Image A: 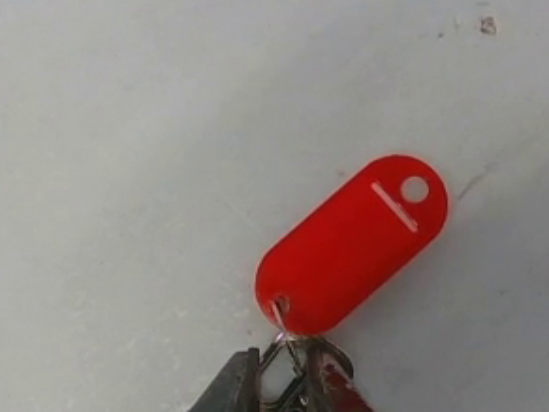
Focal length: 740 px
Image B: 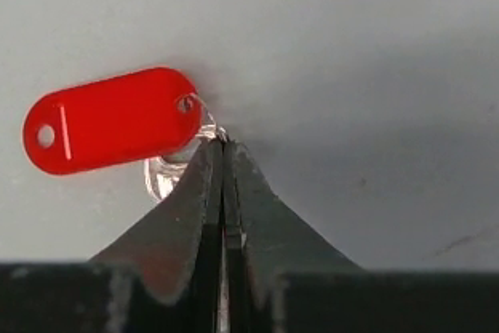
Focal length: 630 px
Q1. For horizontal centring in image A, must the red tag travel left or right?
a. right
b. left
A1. b

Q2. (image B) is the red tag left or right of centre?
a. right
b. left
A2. b

